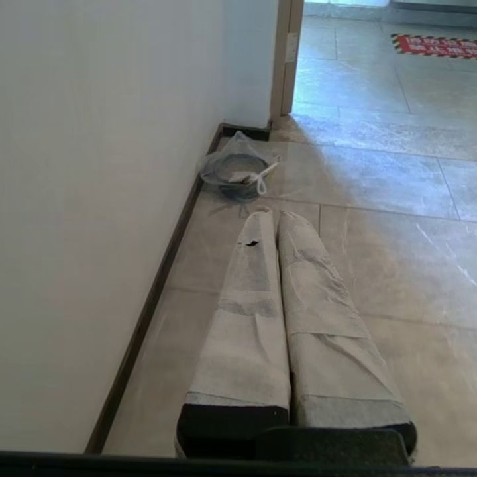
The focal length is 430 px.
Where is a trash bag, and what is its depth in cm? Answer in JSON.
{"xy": [237, 167], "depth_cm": 123.5}
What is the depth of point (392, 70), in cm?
221.3
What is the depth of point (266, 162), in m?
1.259
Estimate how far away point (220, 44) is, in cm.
135.6
